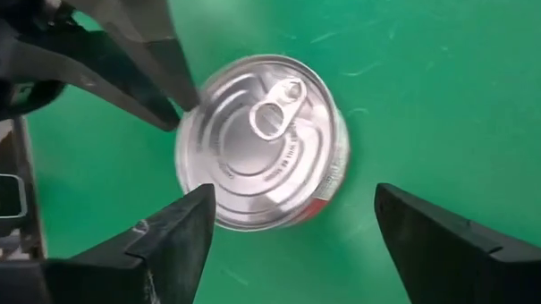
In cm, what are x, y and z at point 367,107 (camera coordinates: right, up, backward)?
(5.1, 2.3, -15.0)

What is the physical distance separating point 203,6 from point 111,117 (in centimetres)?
11.6

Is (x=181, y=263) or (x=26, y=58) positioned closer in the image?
(x=181, y=263)

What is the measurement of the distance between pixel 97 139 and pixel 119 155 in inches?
1.29

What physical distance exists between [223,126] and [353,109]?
0.225ft

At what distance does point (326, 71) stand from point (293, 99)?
0.04 meters

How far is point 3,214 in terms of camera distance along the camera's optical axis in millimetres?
232

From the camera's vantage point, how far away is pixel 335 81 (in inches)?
6.33

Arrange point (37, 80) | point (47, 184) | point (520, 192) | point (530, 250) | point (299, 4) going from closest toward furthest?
point (530, 250), point (520, 192), point (37, 80), point (299, 4), point (47, 184)

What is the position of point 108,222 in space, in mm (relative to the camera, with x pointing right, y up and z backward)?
(-118, -51, -214)

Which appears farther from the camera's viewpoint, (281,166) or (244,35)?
(244,35)

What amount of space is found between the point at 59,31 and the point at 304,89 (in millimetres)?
123

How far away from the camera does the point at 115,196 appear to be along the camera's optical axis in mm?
217

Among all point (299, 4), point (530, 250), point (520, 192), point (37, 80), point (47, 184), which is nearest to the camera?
point (530, 250)

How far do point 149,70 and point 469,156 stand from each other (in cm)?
14.8

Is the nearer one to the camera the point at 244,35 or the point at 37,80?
the point at 37,80

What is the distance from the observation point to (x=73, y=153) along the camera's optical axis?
0.821 ft

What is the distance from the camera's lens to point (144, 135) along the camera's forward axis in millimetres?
218

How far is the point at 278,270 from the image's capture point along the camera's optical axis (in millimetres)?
152

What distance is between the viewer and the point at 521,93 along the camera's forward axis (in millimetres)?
122

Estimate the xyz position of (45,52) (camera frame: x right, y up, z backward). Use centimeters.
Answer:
(-10.2, 4.5, -13.2)

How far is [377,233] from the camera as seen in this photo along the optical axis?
0.14 meters

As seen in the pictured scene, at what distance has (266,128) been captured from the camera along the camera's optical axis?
5.39 inches
